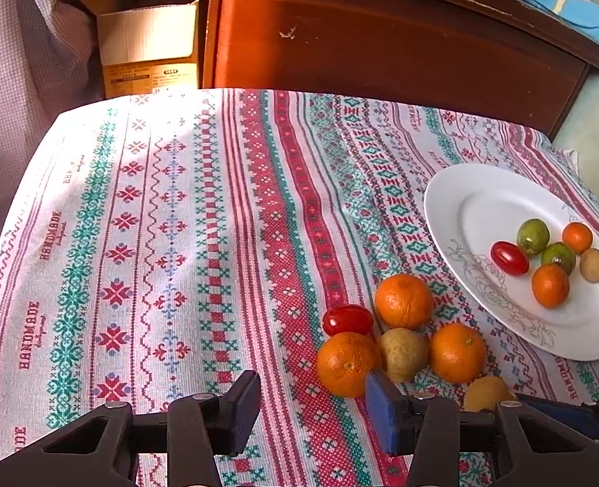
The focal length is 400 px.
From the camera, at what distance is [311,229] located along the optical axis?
0.257 metres

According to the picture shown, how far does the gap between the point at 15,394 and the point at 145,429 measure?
120mm

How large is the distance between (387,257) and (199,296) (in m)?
0.119

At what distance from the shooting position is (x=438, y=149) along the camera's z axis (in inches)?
14.27

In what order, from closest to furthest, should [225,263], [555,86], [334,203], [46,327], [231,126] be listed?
[46,327]
[225,263]
[334,203]
[231,126]
[555,86]

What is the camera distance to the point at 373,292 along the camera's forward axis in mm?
230

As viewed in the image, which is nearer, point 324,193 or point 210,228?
point 210,228

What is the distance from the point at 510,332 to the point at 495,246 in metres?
0.065

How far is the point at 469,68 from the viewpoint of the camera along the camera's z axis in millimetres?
371

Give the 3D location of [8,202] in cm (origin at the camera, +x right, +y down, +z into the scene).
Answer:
(-37.6, -6.3, 41.5)

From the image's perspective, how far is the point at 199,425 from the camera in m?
0.082

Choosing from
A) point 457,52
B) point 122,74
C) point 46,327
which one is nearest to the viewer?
point 46,327

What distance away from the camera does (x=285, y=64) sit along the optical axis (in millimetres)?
354

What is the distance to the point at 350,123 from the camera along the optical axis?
35.8cm

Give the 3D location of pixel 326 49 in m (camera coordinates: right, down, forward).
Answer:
(0.024, -0.184, 0.347)

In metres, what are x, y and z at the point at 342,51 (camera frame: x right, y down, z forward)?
(0.039, -0.185, 0.351)

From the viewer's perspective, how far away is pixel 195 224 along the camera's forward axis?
242 mm

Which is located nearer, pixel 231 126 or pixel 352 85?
pixel 231 126

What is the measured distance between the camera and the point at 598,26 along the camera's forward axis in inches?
13.93

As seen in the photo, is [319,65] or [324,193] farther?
[319,65]

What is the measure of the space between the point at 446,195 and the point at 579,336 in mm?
146

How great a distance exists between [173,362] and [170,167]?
157 mm

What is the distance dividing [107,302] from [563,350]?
27.2cm
